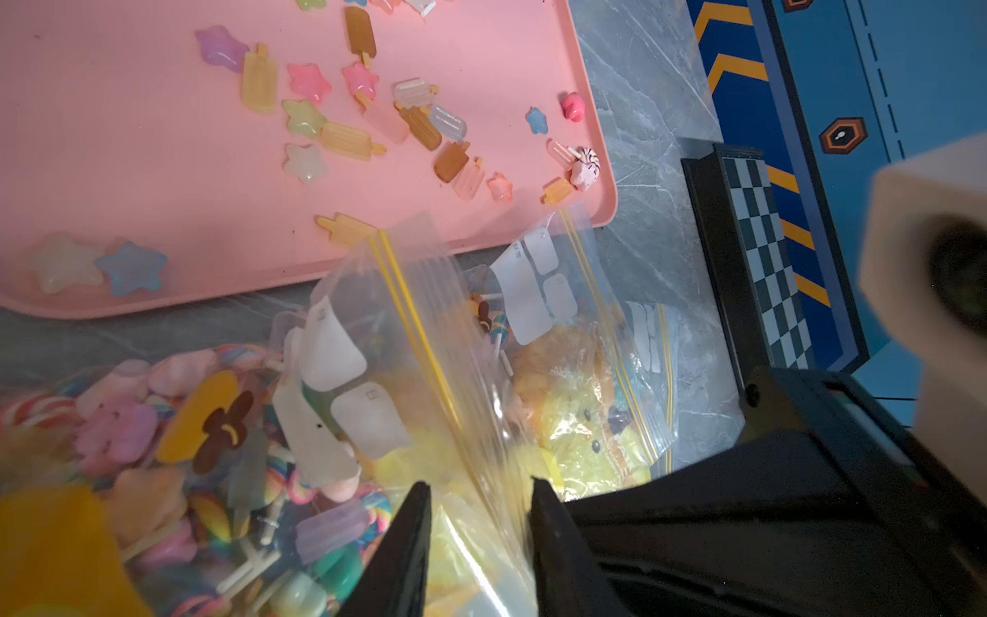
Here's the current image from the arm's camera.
In the wrist view, how should the gripper be shifted to sit in line with the pink tray near 139,155? Give it in centimeters. Leave out the unit. Use signs: + is right and down. Answer: -15.0, -7.4
How far ahead, along the approach direction, is the ziploc bag near 543,294 from the gripper fingers? Give it in centimeters. Leave out the unit. Answer: 13.2
Can you confirm the ziploc bag near 543,294 lies to the right of the end effector? Answer: Yes.
Forward distance along the gripper's pointing direction, fingertips to the pink tray near 139,155? Give it in centimeters. Leave out the unit. Answer: 10.0
